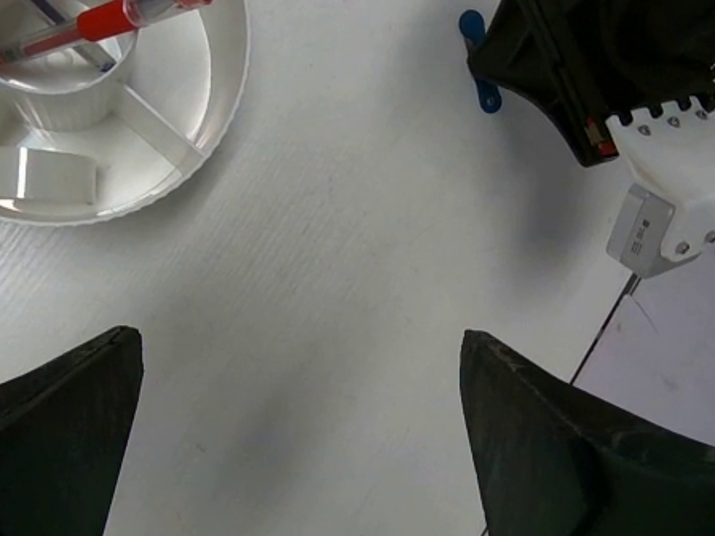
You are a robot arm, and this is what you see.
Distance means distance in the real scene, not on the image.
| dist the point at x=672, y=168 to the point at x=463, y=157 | 0.142 m |
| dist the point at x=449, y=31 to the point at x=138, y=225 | 0.219 m |
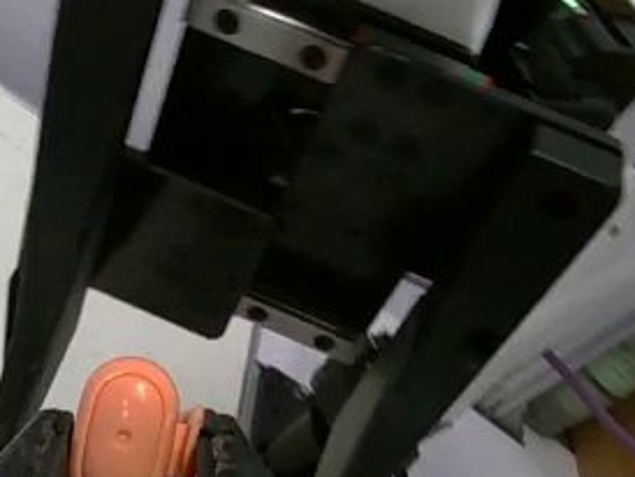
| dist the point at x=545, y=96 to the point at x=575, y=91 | 0.016 m |
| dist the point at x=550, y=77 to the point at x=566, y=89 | 0.006 m |
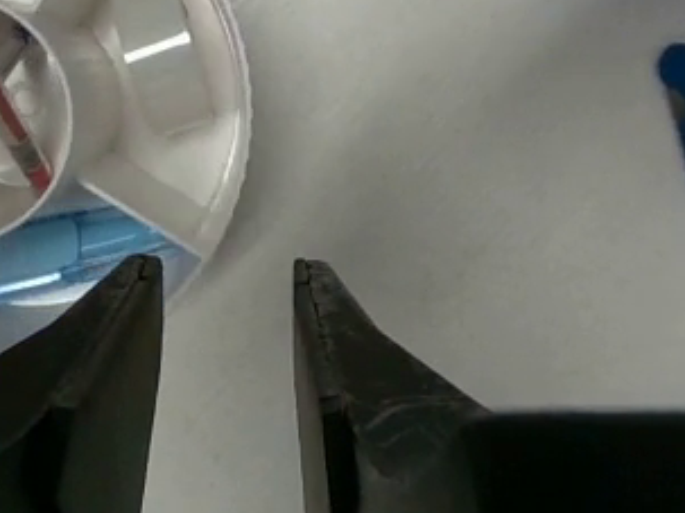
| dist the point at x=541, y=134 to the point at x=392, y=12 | 0.074 m |
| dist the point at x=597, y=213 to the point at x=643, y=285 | 0.035 m |
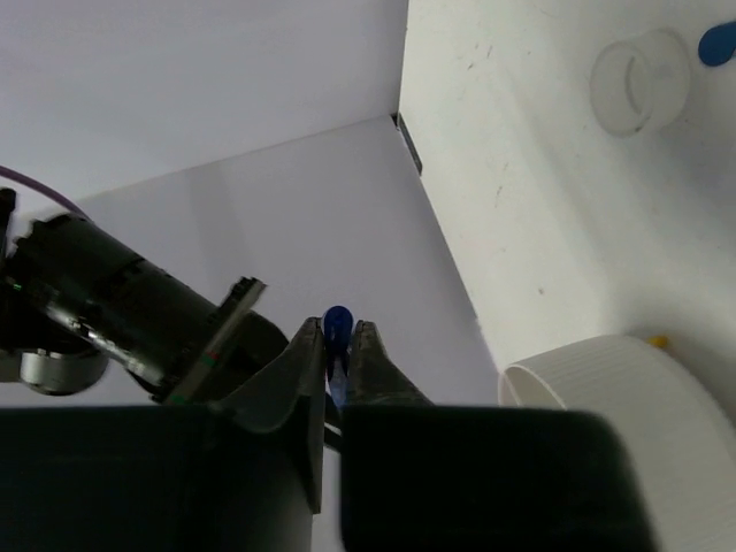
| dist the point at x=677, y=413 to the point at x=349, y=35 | 0.612 m |
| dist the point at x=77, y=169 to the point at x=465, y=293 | 0.655 m |
